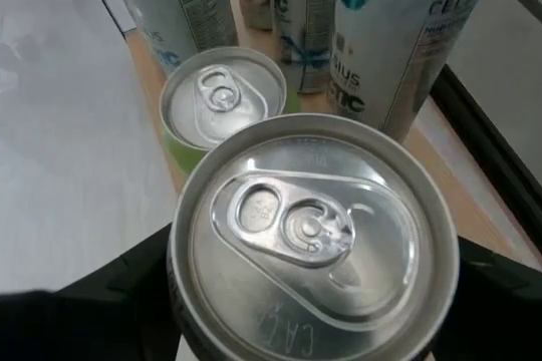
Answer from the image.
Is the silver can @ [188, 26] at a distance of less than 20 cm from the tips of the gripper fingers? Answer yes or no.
yes
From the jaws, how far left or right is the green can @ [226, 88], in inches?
1.1 in to the left
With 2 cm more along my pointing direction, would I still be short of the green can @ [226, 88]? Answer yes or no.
yes
